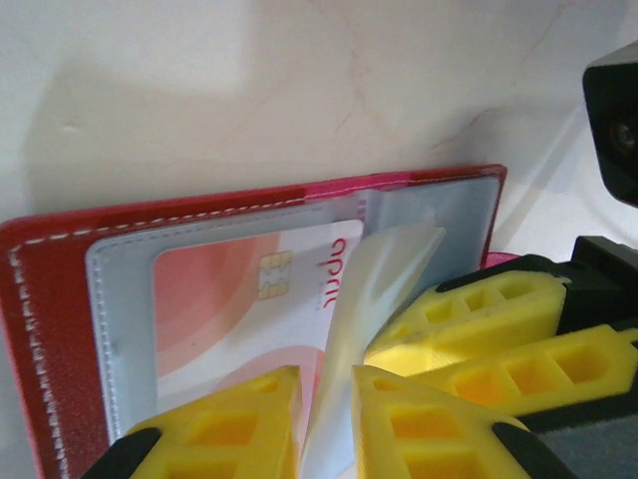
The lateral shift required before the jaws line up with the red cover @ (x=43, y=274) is 4 cm to the left.
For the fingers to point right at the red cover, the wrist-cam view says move up.
